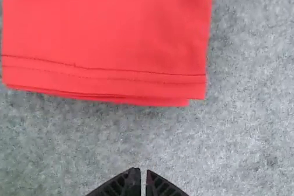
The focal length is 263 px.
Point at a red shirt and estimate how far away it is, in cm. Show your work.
Pixel: (107, 45)
Edges: (1, 49), (206, 49)
Span in the image = 206 - 1 = 205 px
Actual span ≈ 13.9 cm
Distance = focal length · actual span / span in the image = 263 · 13.9 / 205 = 17.8 cm
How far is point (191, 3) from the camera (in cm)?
19.1
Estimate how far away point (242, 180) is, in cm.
26.3
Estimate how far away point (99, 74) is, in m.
0.18
